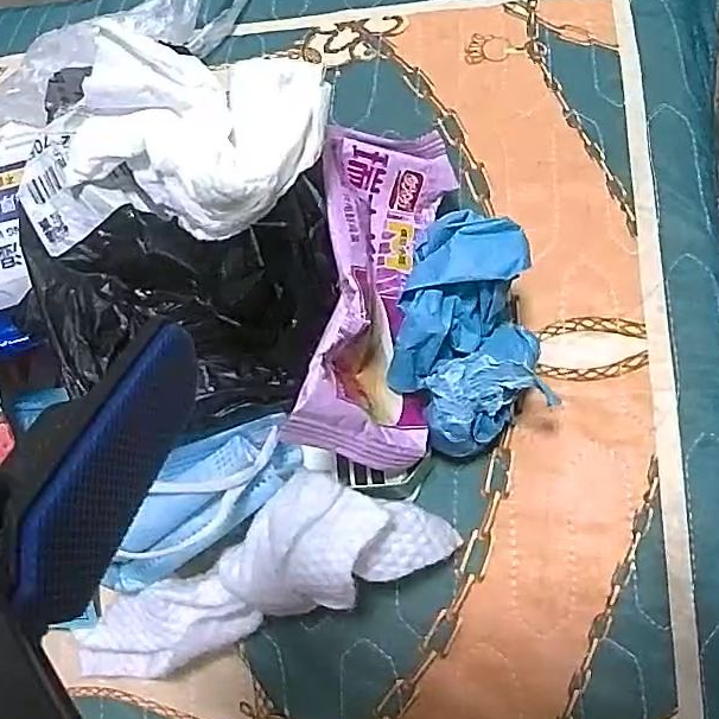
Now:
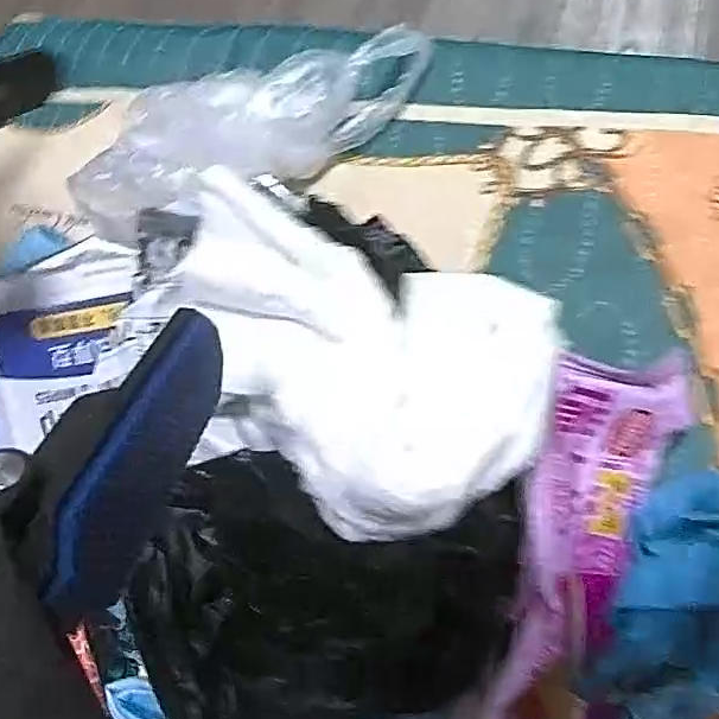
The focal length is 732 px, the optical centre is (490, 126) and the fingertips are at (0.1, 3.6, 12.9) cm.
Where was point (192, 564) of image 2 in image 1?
[95, 306]
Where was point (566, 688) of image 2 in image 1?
[383, 383]
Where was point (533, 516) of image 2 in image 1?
[331, 223]
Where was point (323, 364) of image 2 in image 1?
[177, 126]
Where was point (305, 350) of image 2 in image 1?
[165, 120]
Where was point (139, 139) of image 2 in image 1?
[37, 61]
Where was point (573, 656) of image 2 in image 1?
[383, 353]
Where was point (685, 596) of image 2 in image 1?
[450, 273]
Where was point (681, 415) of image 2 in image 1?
[447, 179]
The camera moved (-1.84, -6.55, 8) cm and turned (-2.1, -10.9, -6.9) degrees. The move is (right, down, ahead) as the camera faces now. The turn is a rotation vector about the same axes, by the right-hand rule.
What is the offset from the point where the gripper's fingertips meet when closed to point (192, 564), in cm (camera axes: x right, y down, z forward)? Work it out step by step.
Match in image 1: (95, 306)
Lens distortion: too large to triangulate
Depth by eye ≈ 13.2 cm
Right of the camera ≈ -6.7 cm
Down from the camera ≈ 9.8 cm
From the fingertips = (right, down, depth) − fingertips = (-6.7, 9.8, 13.2) − (0.1, 3.6, 12.9) = (-6.8, 6.2, 0.3) cm
Would the fingertips close on that exact spot? no
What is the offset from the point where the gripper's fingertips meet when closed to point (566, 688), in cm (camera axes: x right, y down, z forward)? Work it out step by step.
Match in image 1: (383, 383)
Lens distortion: too large to triangulate
Depth by eye ≈ 12.7 cm
Right of the camera ≈ 1.7 cm
Down from the camera ≈ 12.6 cm
From the fingertips = (right, down, depth) − fingertips = (1.7, 12.6, 12.7) − (0.1, 3.6, 12.9) = (1.6, 9.0, -0.2) cm
Would the fingertips close on that exact spot? no
